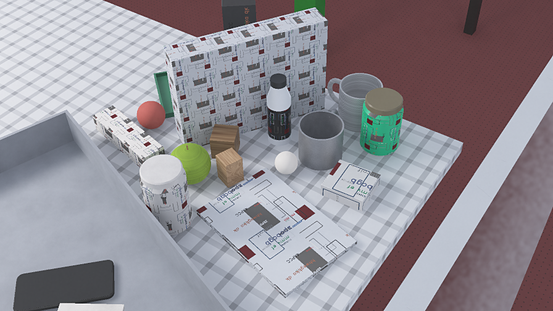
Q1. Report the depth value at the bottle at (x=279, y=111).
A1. Around 47.2 inches

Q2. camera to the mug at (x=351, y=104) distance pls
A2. Around 48.9 inches

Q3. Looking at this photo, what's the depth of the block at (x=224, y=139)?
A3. Around 47.5 inches

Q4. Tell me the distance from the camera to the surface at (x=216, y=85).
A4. Around 46.5 inches

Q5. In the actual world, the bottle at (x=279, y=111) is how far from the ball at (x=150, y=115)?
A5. Around 10.2 inches

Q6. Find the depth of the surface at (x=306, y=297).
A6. Around 39.6 inches

